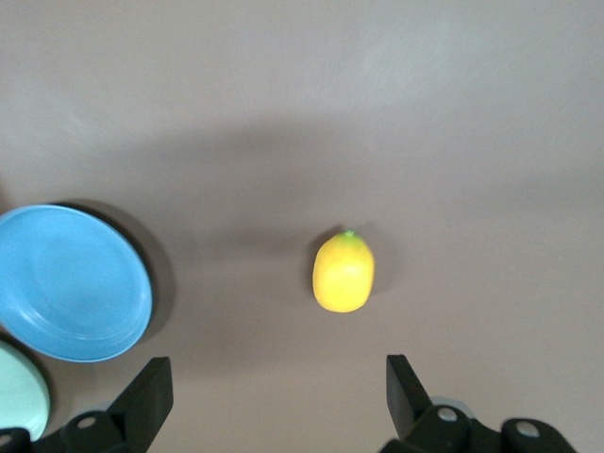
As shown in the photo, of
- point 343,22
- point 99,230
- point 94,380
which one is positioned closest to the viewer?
point 343,22

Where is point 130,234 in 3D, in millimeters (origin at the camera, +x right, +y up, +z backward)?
(-202, -8, -424)

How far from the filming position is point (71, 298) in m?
0.442

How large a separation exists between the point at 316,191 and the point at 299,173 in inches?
1.05

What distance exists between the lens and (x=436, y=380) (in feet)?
1.514

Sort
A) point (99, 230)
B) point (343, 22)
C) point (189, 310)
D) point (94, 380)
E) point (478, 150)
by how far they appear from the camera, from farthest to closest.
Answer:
point (94, 380) → point (189, 310) → point (99, 230) → point (478, 150) → point (343, 22)

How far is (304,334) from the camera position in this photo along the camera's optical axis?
0.452 m

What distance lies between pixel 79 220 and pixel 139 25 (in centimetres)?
21.6

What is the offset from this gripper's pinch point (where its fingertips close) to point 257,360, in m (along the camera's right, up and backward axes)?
(-0.050, -0.110, -0.303)

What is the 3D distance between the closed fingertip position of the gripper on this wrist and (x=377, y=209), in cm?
26.4

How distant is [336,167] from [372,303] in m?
0.167

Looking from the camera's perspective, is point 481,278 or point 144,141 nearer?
point 144,141

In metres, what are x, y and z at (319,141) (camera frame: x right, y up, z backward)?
(0.016, 0.090, -0.379)

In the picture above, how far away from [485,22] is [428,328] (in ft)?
1.085

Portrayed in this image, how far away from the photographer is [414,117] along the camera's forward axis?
1.202 feet

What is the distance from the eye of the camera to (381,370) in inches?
18.16

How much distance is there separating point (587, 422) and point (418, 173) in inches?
15.85

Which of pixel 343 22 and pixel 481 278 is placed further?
pixel 481 278

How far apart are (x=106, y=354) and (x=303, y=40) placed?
0.425 meters

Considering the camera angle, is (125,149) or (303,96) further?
(125,149)

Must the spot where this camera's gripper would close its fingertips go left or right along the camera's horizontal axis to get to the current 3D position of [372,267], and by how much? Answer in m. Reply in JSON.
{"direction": "right", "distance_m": 0.077}

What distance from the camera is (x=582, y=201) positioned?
38.2 cm

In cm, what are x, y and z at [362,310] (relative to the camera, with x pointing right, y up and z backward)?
(7.0, -9.8, -43.7)

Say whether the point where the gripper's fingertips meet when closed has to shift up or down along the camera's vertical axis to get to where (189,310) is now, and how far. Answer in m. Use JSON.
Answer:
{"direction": "down", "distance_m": 0.043}

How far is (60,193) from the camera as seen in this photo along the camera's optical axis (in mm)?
413

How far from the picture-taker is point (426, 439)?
0.304 feet

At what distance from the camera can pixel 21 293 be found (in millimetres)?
438
